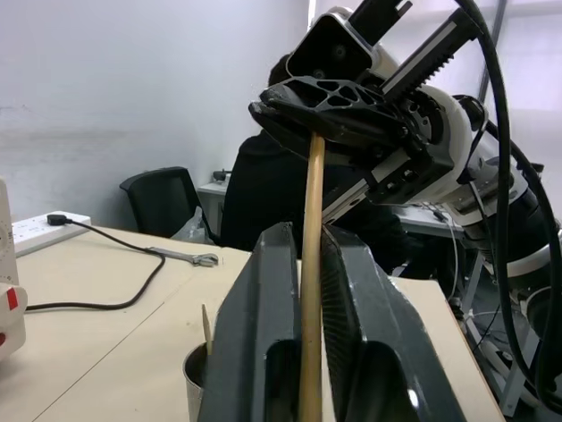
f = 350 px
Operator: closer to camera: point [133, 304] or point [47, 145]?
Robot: point [133, 304]
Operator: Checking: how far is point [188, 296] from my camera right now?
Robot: around 20.6 inches
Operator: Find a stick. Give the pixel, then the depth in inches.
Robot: [309, 265], 3.3 inches
